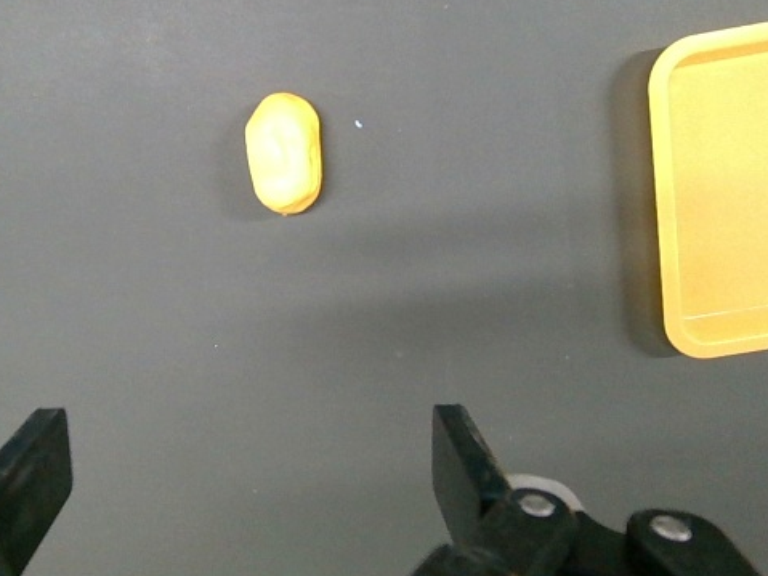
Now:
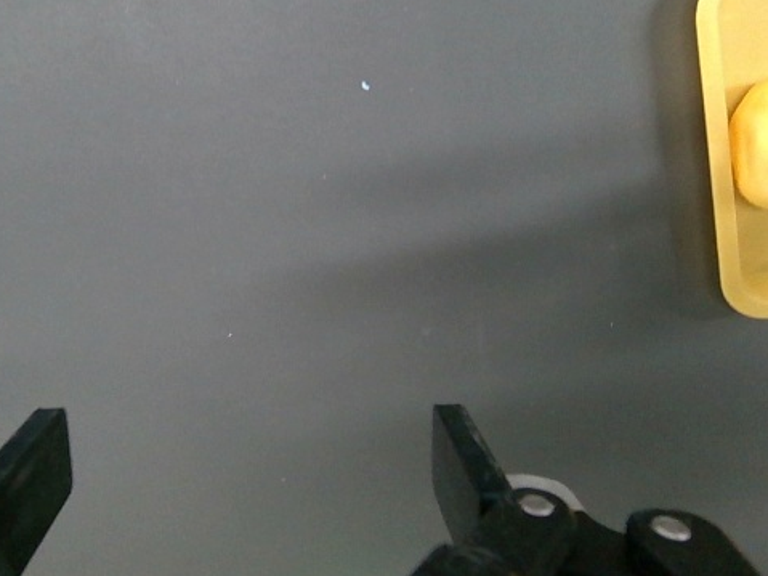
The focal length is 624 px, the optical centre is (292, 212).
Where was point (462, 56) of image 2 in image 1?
[446, 105]
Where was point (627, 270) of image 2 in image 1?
[583, 308]
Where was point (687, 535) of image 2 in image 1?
on the gripper
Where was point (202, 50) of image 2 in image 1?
[214, 80]
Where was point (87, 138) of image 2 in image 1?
[99, 152]
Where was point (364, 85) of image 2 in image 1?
[358, 123]
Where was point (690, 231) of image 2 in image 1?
[639, 277]
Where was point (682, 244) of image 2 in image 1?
[632, 288]
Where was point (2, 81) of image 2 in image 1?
[25, 92]
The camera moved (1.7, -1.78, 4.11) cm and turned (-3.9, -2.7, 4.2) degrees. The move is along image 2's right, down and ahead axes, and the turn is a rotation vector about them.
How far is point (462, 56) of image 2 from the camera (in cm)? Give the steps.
Match in image 1: (446, 105)
Lens distortion: small
With the camera's turn undone = (446, 105) rotated by (3.9, 2.7, -4.2) degrees = (470, 47)
Disparity in y = 47 − 56 = -9 px, too small to triangulate
Depth ≈ 45.1 cm
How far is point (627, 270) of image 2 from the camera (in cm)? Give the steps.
Match in image 1: (583, 308)
Lens distortion: small
With the camera's turn undone = (583, 308) rotated by (3.9, 2.7, -4.2) degrees = (622, 244)
Disparity in y = 244 − 270 = -26 px
Pixels from centre = 244 − 212 = 32 px
Depth = (focal length × move down − pixels from centre × move ahead) ÷ disparity = (624 × (-1.78) − 32 × 4.11) ÷ (-26) = (-1110.72 − 131.52) ÷ (-26) = -1242.24 ÷ (-26) = 47.8 cm
